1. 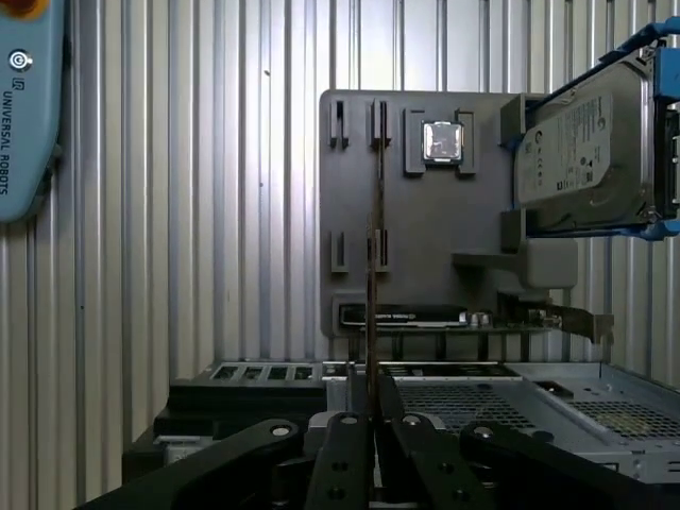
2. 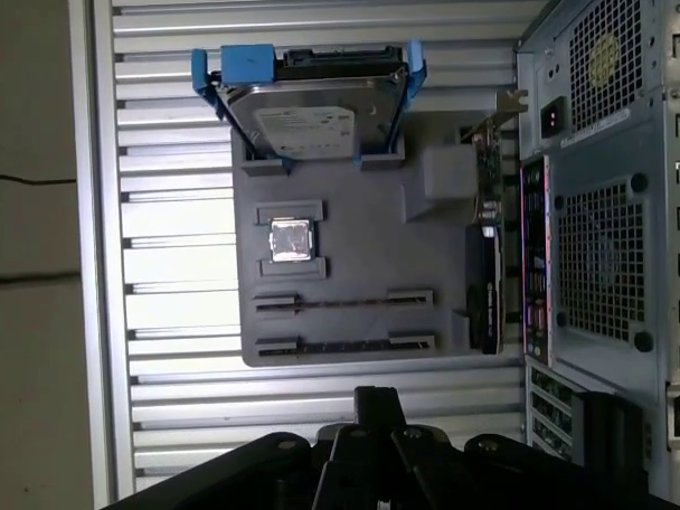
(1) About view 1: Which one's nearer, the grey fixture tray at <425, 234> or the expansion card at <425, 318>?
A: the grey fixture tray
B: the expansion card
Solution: B
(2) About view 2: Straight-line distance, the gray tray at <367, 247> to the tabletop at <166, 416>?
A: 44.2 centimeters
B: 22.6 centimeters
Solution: B
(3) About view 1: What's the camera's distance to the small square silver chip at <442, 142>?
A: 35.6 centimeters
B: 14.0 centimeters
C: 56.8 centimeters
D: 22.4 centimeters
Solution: A
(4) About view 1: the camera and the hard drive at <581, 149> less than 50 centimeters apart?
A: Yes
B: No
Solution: A
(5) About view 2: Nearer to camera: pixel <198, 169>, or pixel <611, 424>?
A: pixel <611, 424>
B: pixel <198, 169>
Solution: A
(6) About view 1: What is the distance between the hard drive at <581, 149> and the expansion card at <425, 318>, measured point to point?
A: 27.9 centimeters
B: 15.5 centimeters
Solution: B
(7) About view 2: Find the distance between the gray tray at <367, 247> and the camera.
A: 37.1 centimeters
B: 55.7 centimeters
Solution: A
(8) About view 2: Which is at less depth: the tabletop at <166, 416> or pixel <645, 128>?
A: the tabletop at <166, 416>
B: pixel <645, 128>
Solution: B
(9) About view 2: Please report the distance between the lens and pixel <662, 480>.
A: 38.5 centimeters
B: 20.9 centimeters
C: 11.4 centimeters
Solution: B
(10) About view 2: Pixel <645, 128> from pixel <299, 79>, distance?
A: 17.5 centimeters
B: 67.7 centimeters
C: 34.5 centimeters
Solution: A
